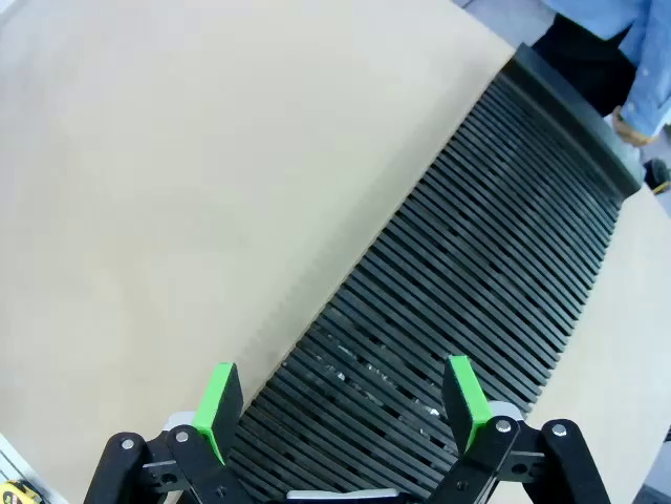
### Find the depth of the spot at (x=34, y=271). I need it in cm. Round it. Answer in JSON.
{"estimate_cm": 23}

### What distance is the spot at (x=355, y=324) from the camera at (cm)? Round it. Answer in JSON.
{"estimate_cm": 24}

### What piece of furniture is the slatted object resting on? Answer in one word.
Table

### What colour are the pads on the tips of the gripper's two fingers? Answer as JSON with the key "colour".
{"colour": "green"}

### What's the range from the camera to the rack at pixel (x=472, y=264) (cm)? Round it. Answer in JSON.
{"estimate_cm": 26}

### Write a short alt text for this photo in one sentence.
A robot gripper hovers over a black slatted rack on a pale tabletop, with a person partly visible at the edge.

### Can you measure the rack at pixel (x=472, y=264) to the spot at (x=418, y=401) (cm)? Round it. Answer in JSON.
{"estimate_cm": 10}

